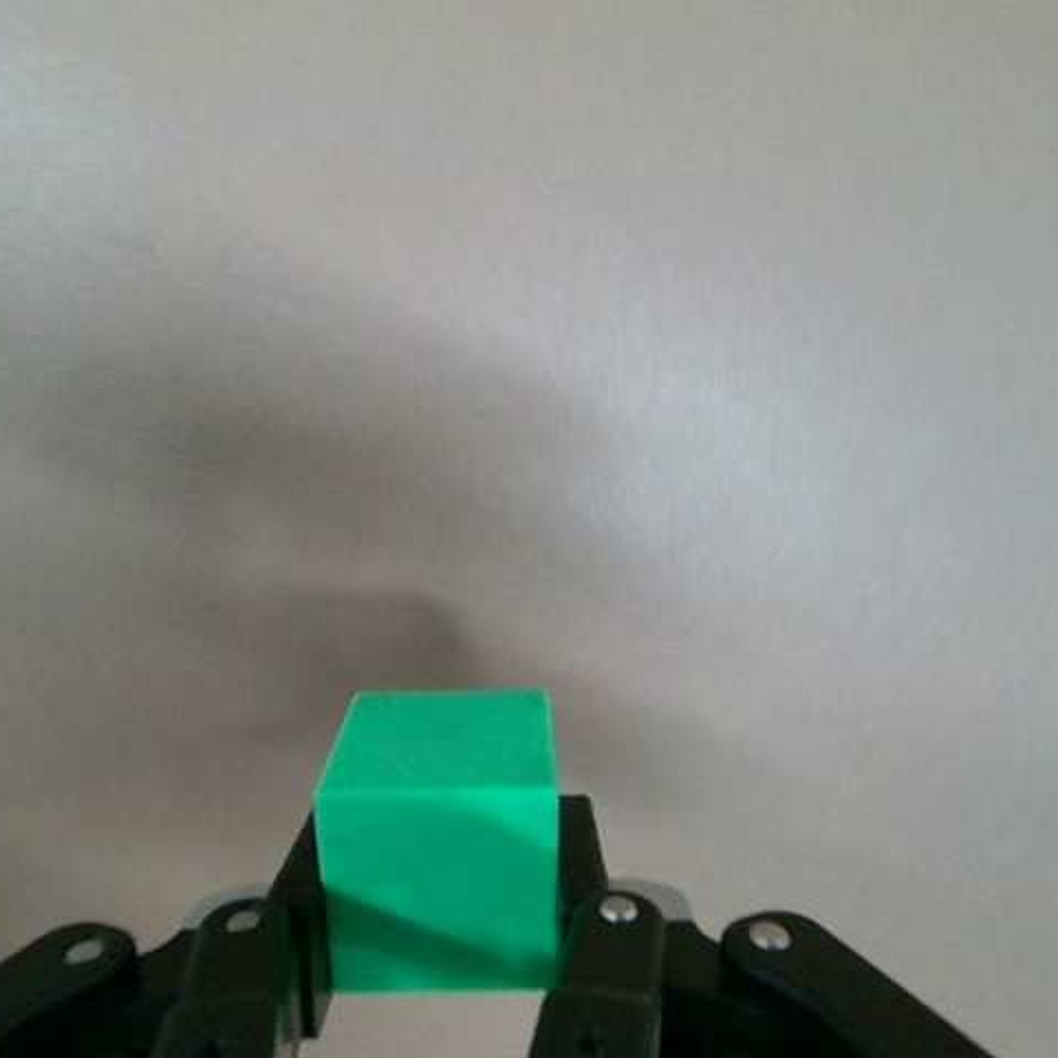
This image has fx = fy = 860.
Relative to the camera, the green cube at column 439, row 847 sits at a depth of 120 mm.
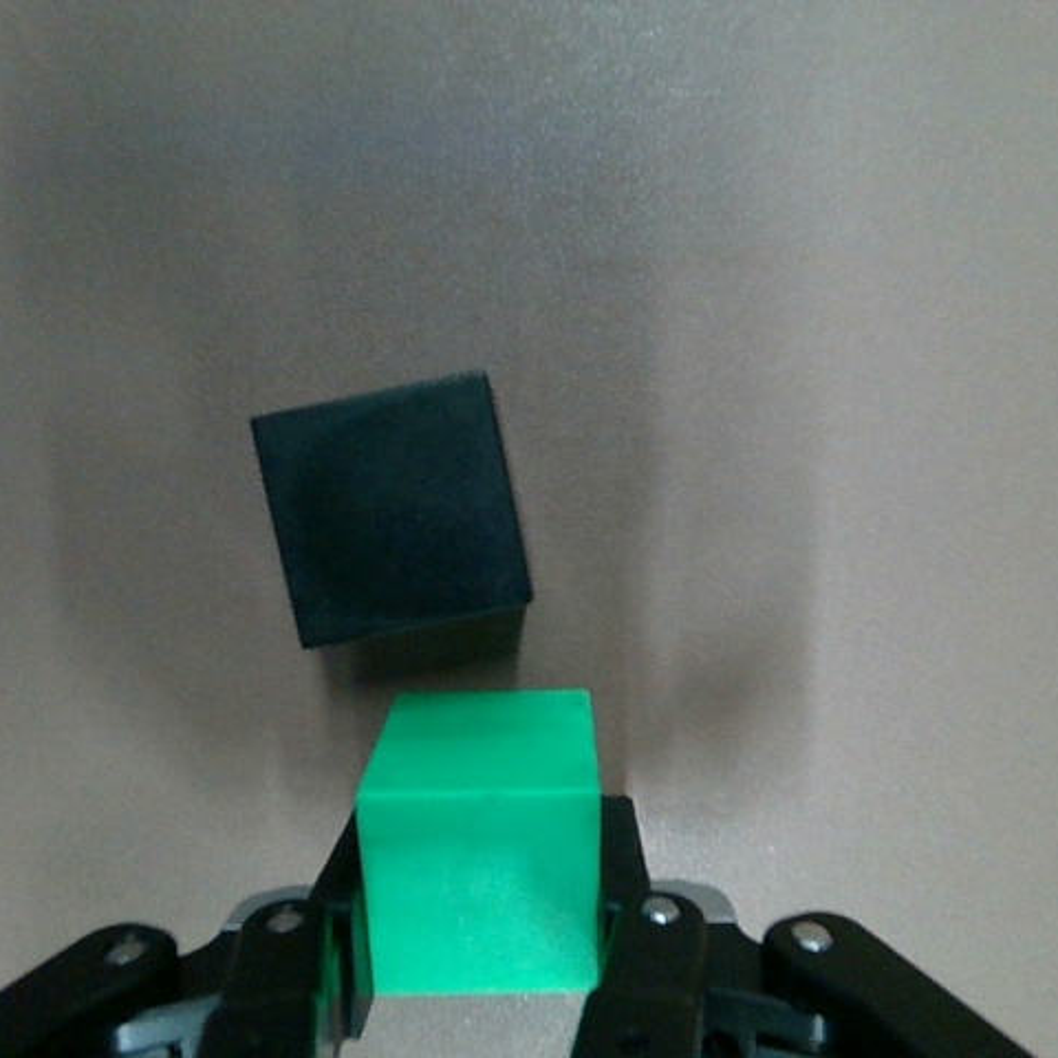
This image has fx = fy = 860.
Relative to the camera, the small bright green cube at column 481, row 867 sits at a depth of 120 mm.
